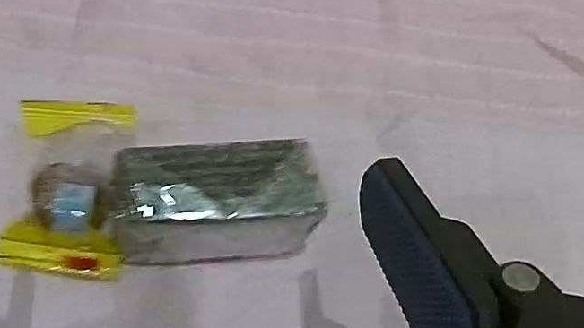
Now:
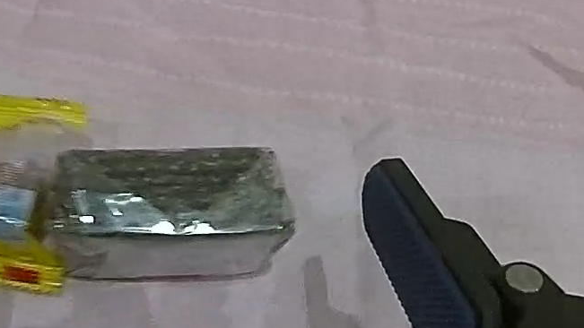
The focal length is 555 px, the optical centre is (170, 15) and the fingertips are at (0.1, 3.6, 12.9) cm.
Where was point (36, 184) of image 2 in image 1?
[94, 180]
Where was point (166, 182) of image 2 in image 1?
[214, 173]
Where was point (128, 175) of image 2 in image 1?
[180, 168]
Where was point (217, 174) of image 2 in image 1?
[258, 164]
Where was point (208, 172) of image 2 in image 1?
[251, 163]
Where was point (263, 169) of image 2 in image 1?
[298, 158]
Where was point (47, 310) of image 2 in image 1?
[104, 295]
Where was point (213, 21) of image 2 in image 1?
[245, 23]
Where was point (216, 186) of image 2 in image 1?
[258, 175]
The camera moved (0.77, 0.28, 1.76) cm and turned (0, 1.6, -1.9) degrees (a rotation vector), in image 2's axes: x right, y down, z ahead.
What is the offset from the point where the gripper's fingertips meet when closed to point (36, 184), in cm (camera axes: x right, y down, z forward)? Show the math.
In image 1: (94, 180)
Lens distortion: too large to triangulate
Estimated depth ≈ 14.8 cm
Right of the camera ≈ -3.8 cm
Down from the camera ≈ 4.8 cm
Offset = (right, down, depth) − fingertips = (-3.8, 4.8, 14.8) − (0.1, 3.6, 12.9) = (-3.9, 1.2, 1.9) cm
Would closing now pinch that exact spot? no
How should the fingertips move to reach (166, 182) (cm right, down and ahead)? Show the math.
In image 1: (214, 173)
Lens distortion: small
Without the rotation = (214, 173) rotated by (0, -1.6, 1.9) degrees = (193, 174)
Shift in x = 193 − 166 = 27 px
Pixels from centre = 193 − 170 = 23 px
Depth = (focal length × move right − pixels from centre × move ahead) ÷ shift = (555 × 0.77 − 23 × 1.76) ÷ 27 = (427.35 − 40.48) ÷ 27 = 386.87 ÷ 27 = 14.3 cm
Right of the camera = (x − centre x) × depth ÷ focal length = (166 − 170) × 14.3 ÷ 555 = -0.1 cm
Down from the camera = (y − centre y) × depth ÷ focal length = (182 − 15) × 14.3 ÷ 555 = 4.3 cm
Offset = (right, down, depth) − fingertips = (-0.1, 4.3, 14.3) − (0.1, 3.6, 12.9) = (-0.2, 0.7, 1.4) cm
Would closing now pinch that exact spot? maybe
